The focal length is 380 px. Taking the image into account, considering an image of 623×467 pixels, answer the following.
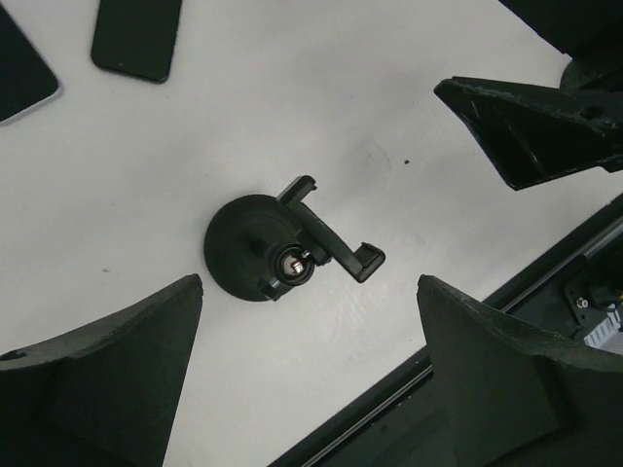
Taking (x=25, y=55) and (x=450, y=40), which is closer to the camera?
(x=25, y=55)

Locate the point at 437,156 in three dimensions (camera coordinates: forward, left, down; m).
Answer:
(0.465, -0.151, -0.102)

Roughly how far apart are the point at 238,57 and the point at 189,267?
22.5 cm

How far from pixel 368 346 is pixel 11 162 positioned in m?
0.41

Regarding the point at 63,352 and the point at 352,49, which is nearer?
the point at 63,352

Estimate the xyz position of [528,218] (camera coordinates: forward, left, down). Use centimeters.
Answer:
(50.3, -28.4, -2.8)

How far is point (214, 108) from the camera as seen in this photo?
394 mm

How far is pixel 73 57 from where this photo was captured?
358 millimetres

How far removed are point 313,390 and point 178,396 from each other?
1.093 ft

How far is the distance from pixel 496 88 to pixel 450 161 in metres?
0.28

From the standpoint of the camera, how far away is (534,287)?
20.02 inches

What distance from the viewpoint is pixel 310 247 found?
0.24 metres

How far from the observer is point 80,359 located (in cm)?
7.3

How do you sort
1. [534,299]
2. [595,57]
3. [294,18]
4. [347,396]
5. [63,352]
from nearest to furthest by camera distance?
[63,352] → [595,57] → [294,18] → [347,396] → [534,299]

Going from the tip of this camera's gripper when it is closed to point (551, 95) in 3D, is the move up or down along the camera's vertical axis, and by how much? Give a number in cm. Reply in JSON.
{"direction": "up", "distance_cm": 8.9}

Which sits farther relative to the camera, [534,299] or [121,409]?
[534,299]

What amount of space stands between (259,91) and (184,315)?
13.11 inches

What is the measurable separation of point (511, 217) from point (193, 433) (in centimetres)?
46.0

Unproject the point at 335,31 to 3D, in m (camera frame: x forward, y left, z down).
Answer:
(0.427, -0.024, -0.234)

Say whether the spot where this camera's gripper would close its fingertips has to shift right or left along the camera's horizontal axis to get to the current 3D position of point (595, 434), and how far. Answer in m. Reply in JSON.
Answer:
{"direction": "right", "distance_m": 0.045}

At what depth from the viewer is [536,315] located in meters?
0.51

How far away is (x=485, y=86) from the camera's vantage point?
0.677 ft

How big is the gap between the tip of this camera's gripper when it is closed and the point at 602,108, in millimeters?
159

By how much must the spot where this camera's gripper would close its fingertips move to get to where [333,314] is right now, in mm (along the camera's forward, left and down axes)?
(286, -24, 68)

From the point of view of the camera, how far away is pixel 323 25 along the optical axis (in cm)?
42.3

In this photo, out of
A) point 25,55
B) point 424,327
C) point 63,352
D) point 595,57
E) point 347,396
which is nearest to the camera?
point 63,352

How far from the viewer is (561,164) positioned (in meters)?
0.21
